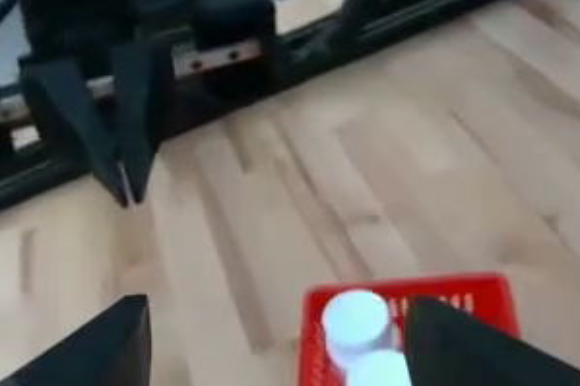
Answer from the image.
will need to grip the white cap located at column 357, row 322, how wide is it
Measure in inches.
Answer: 1.5 inches
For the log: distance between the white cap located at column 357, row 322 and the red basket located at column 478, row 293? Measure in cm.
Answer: 7.5 centimeters
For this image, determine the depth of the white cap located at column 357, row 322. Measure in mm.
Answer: 333 millimeters
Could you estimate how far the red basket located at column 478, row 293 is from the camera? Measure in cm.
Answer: 35.1 centimeters
